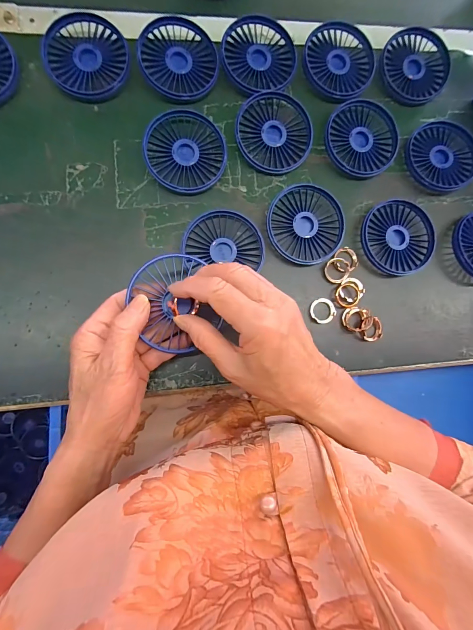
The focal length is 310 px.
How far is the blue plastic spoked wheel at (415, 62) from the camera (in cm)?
38.9
